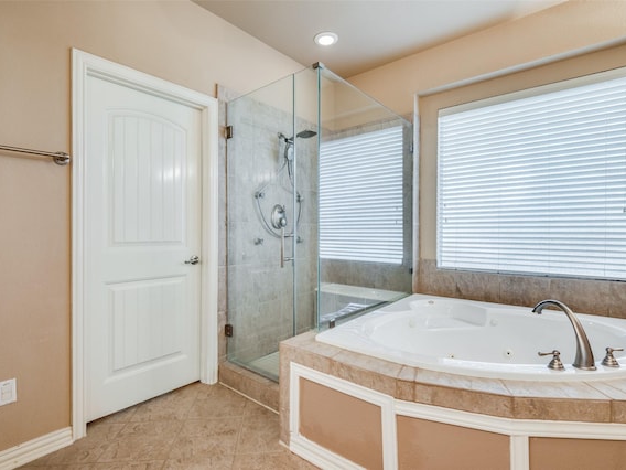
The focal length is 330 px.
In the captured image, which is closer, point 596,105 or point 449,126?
point 596,105

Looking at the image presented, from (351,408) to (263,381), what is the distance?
35.4 inches

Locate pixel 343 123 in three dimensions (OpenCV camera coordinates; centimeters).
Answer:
(21, -77, 225)

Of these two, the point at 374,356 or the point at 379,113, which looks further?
the point at 379,113

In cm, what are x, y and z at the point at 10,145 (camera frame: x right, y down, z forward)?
(-139, -41, 150)

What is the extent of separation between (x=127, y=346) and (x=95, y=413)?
0.37m

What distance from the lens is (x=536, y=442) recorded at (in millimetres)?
1106

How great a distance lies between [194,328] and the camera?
233 centimetres

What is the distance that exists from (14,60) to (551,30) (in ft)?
10.0

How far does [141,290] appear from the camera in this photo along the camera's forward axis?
6.75 feet

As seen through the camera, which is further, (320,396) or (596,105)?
(596,105)

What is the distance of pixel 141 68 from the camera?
1963mm

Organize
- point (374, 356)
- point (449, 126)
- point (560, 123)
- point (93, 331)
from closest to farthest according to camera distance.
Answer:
point (374, 356)
point (93, 331)
point (560, 123)
point (449, 126)

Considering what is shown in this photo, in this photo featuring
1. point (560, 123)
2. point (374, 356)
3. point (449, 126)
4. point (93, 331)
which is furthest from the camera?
point (449, 126)

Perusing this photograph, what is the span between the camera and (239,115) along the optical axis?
2.42 m

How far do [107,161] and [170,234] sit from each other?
1.85 feet

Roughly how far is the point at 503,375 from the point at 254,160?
6.50 feet

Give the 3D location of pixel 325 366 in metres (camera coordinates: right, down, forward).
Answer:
(0.06, 0.60, 1.48)

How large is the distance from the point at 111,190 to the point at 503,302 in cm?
272

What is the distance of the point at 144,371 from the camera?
2.08 meters

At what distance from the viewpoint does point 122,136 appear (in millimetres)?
1940

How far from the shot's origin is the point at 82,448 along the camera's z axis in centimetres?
165

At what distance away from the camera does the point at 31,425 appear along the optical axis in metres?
1.58
